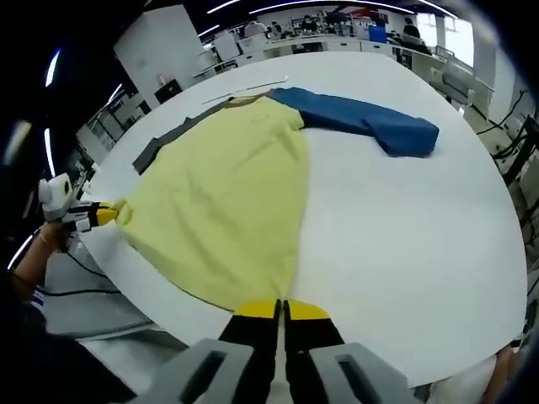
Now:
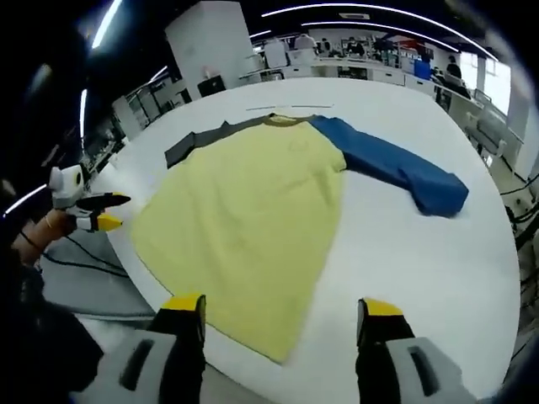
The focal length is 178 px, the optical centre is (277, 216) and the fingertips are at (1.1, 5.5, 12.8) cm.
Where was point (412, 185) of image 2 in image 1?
[376, 132]
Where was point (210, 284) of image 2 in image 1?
[198, 263]
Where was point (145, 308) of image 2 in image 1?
[139, 317]
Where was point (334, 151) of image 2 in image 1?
[291, 112]
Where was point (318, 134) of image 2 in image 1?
[277, 103]
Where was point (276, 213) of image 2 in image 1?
[246, 181]
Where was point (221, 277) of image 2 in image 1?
[205, 255]
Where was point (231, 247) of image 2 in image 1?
[209, 226]
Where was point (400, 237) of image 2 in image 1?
[373, 182]
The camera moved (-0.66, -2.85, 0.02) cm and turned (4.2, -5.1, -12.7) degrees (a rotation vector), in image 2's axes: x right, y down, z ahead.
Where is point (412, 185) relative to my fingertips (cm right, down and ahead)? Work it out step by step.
Match in image 1: (376, 132)
Lens distortion: too large to triangulate
Depth ≈ 18.4 cm
Right of the camera ≈ 17.8 cm
Down from the camera ≈ -4.0 cm
Offset = (right, down, depth) - fingertips = (17.8, -4.0, 18.4) - (1.1, 5.5, 12.8) = (16.7, -9.5, 5.6) cm
Between the fingers? no
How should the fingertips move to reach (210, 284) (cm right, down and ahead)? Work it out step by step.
Match in image 1: (198, 263)
Lens distortion: too large to triangulate
Depth ≈ 17.4 cm
Right of the camera ≈ -7.3 cm
Down from the camera ≈ 7.5 cm
Offset = (right, down, depth) - fingertips = (-7.3, 7.5, 17.4) - (1.1, 5.5, 12.8) = (-8.4, 2.0, 4.6) cm
Between the fingers? no
